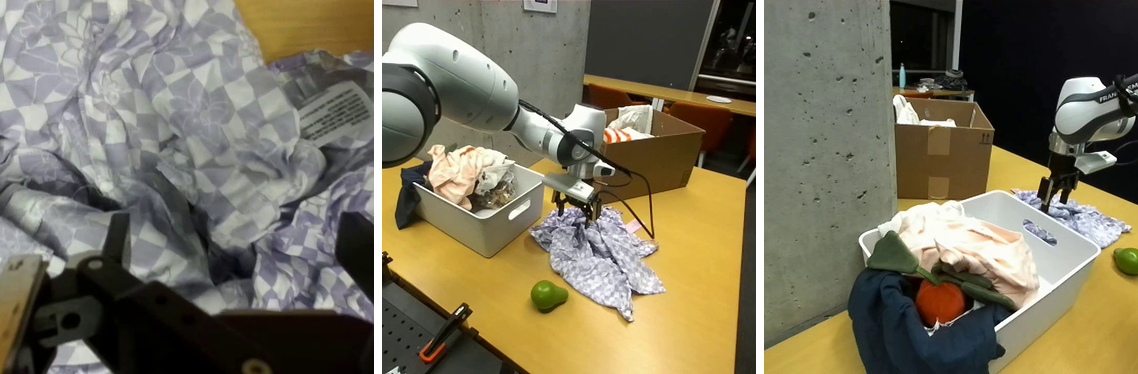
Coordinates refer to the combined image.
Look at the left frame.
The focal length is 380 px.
Based on this photo, what's the distance between the spot at pixel x=126, y=278 and the cloth near x=194, y=109?
Answer: It's about 114 millimetres.
I want the depth gap: how far behind the spot at pixel x=126, y=278 is the cloth near x=194, y=109?
Answer: The cloth near x=194, y=109 is 92 millimetres farther back.
How much distance separates the camera from the spot at pixel x=86, y=230?
Answer: 201 millimetres, roughly.
whats closer to the camera the spot at pixel x=192, y=205 or the spot at pixel x=188, y=124
Answer: It looks like the spot at pixel x=188, y=124 is nearer.
Tell me the distance between the camera and the spot at pixel x=322, y=198.
Answer: 211 millimetres.
500 millimetres — is the spot at pixel x=208, y=298 closer than that to the camera?
Answer: Yep
